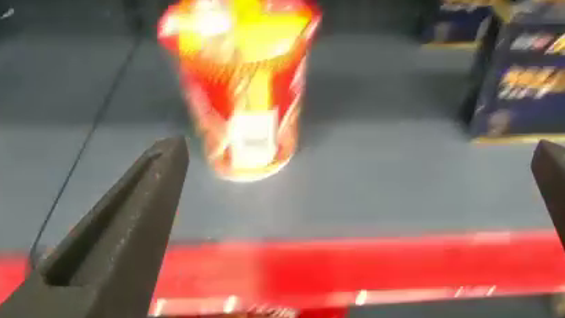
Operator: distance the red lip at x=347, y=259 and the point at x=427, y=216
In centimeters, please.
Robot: 6.3 cm
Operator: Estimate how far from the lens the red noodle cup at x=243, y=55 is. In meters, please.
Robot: 0.269 m
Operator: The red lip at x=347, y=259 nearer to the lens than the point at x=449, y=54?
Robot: yes
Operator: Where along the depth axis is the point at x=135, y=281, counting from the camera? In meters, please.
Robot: 0.095 m
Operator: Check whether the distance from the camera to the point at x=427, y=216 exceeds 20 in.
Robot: no
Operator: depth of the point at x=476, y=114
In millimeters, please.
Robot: 348 mm
